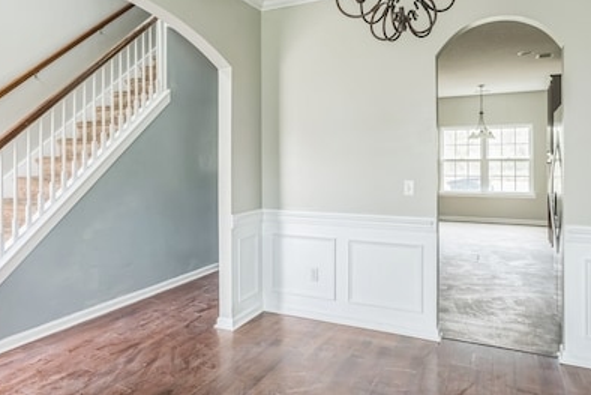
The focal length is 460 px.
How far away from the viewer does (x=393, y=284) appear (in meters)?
3.68

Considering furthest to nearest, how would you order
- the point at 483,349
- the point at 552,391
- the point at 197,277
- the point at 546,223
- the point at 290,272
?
1. the point at 546,223
2. the point at 197,277
3. the point at 290,272
4. the point at 483,349
5. the point at 552,391

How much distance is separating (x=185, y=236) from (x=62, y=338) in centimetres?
175

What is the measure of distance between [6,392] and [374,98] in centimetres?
313

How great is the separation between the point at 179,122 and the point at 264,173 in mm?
1315

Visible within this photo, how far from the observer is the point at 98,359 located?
3101 mm

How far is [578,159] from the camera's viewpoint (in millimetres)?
3110

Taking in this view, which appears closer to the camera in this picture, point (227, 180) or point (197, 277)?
point (227, 180)

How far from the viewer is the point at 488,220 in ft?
32.2

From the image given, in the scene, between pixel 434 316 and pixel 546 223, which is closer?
pixel 434 316

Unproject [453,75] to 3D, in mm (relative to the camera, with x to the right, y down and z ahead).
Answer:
(2517, -1965, 7425)

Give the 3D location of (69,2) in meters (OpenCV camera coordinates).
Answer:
(-2.37, -2.05, 4.54)

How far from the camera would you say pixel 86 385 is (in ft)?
9.01

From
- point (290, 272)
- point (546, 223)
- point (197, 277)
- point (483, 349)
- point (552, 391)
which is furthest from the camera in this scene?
point (546, 223)

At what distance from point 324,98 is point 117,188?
1.99 meters

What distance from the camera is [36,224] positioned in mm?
3328

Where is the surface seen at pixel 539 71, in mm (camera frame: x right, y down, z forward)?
(3751, -1970, 7253)

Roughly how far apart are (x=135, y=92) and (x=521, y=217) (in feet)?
26.5

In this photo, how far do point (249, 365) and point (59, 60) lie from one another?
352 cm

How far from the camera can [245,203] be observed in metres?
3.83

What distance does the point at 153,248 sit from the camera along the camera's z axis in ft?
14.8

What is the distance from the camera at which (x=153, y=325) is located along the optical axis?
3.73m
